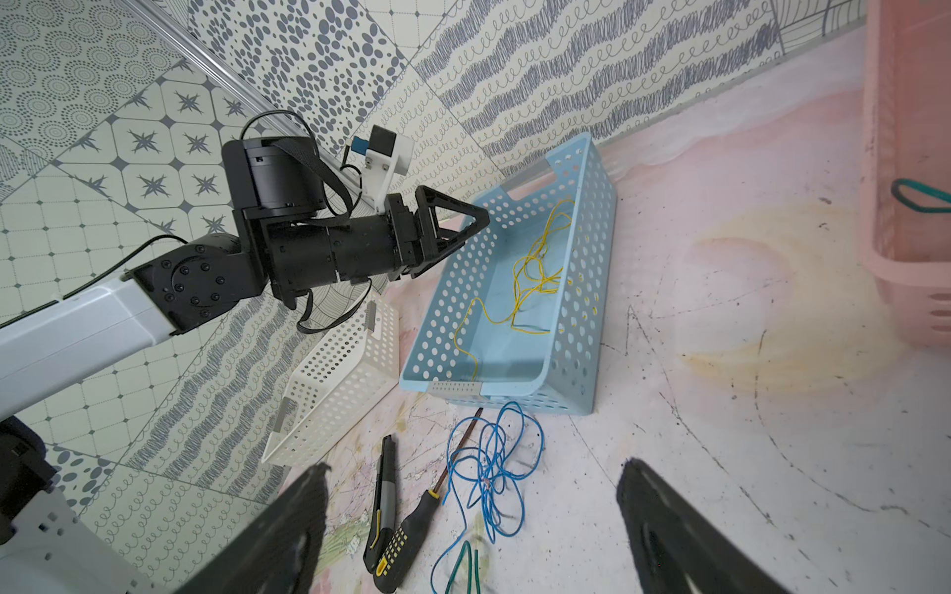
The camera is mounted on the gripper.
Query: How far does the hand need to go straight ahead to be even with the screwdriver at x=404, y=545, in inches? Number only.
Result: 5
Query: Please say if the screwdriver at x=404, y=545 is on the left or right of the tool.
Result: left
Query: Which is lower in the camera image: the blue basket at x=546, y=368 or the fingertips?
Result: the fingertips
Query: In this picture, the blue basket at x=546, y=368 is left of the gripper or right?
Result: right
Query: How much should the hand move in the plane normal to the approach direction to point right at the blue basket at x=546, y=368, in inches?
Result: right by 2, then down by 3
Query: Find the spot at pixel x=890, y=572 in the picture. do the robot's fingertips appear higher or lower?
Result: higher
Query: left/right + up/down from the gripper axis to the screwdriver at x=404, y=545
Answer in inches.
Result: left by 3, then down by 11
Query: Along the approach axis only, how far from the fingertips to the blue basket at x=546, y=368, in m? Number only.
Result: 0.13
